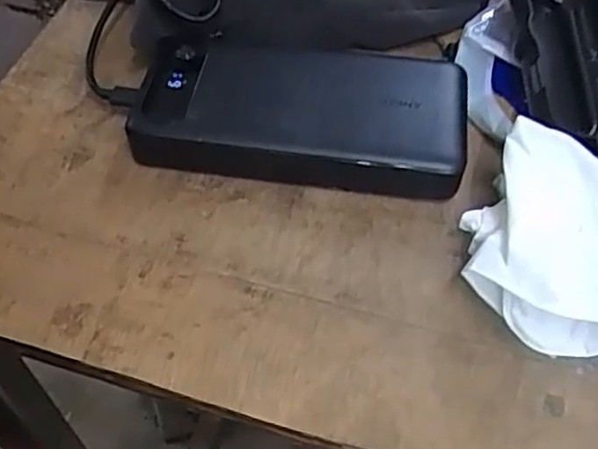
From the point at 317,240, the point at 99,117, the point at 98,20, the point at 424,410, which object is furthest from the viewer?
the point at 98,20

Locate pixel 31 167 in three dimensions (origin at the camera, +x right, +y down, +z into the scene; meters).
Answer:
(-0.129, -0.027, 0.321)

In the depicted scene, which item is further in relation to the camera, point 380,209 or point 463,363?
point 380,209

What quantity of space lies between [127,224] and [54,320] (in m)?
0.052

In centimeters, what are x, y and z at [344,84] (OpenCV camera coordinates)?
(2.2, -6.7, 32.3)

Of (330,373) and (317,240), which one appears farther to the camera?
(317,240)

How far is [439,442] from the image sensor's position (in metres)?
0.253

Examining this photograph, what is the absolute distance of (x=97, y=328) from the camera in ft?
0.901

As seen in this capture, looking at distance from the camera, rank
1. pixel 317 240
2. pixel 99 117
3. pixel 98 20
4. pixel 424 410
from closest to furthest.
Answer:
1. pixel 424 410
2. pixel 317 240
3. pixel 99 117
4. pixel 98 20

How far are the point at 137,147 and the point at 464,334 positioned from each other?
0.554 feet

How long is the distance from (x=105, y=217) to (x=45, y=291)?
43 mm

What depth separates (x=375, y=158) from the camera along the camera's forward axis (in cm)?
30.0

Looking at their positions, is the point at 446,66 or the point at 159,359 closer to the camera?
the point at 159,359

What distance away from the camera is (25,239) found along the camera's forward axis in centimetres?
29.8

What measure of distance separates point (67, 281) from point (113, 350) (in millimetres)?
40

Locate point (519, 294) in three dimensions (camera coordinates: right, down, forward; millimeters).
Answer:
(80, 25, 252)

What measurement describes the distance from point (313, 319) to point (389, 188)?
0.073m

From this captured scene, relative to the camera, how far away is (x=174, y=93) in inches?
12.66

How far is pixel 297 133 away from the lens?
1.010ft

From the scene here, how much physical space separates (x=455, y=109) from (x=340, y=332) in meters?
0.118

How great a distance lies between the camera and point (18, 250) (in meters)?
0.295

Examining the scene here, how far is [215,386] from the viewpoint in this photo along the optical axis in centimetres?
26.2

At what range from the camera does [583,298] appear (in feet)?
0.805
